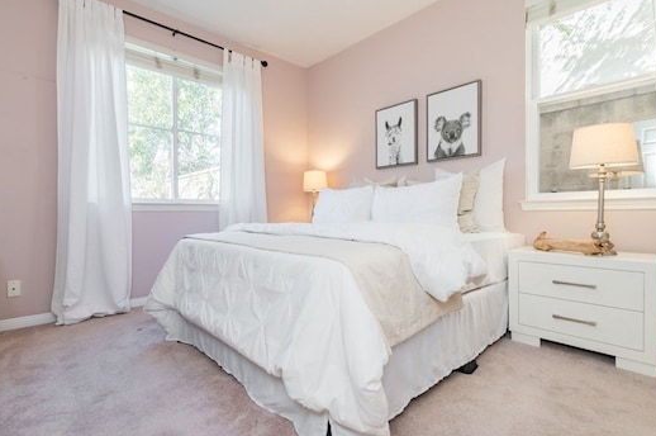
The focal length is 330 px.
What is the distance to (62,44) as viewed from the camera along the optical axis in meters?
2.38

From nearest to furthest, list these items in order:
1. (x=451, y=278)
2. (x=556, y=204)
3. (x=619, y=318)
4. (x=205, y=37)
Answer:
(x=451, y=278)
(x=619, y=318)
(x=556, y=204)
(x=205, y=37)

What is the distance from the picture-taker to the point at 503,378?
1607 millimetres

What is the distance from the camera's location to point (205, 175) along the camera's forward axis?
3.34 metres

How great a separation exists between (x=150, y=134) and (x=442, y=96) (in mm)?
2611

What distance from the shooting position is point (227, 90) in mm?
3307

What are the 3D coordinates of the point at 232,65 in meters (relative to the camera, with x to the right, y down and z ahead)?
(-0.97, -1.54, 3.34)

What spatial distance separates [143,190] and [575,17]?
3543 millimetres

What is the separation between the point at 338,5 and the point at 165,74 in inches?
66.4

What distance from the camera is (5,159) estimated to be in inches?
87.6

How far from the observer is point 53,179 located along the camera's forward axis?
95.3 inches

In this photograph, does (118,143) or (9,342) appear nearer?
(9,342)

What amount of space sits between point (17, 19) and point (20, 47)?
0.19 m

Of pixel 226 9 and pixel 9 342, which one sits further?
pixel 226 9

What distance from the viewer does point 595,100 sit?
216cm

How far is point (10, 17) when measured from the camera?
224cm

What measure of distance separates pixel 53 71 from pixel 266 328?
2625 millimetres

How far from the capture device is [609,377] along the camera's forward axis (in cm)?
161

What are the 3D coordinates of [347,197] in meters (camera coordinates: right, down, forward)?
(0.16, -0.18, 2.82)

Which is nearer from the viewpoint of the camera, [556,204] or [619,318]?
[619,318]

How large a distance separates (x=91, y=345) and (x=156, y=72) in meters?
2.33

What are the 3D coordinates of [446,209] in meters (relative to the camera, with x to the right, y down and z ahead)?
(0.78, -0.05, 2.21)

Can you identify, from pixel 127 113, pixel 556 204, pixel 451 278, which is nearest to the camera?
pixel 451 278
